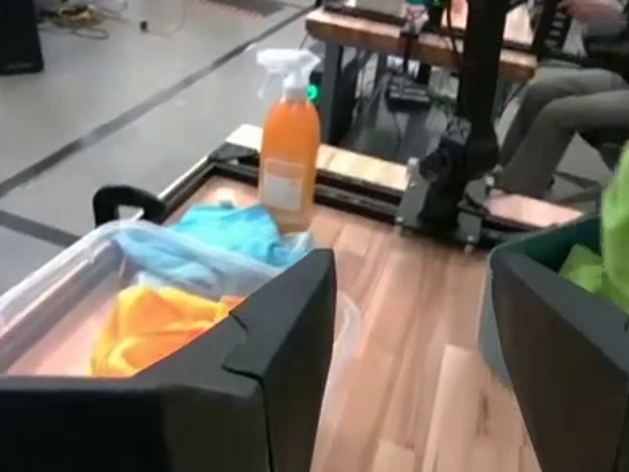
Which border of the frame, right or left, lies furthest from the orange towel at column 163, row 316?
A. left B. right
Answer: B
The orange towel at column 163, row 316 would vanish from the frame earliest under a pan in which direction, left or right?
A. right B. left
Answer: A
